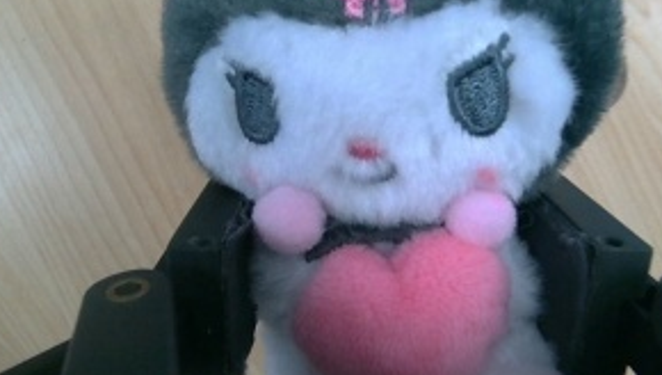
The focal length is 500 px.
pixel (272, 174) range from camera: 7.9 centimeters
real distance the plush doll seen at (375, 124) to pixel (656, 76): 33.0 centimeters
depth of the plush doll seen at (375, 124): 7.2 centimeters
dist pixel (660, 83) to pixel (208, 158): 34.3 centimeters
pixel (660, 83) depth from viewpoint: 32.0 centimeters
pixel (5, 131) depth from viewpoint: 29.4 centimeters
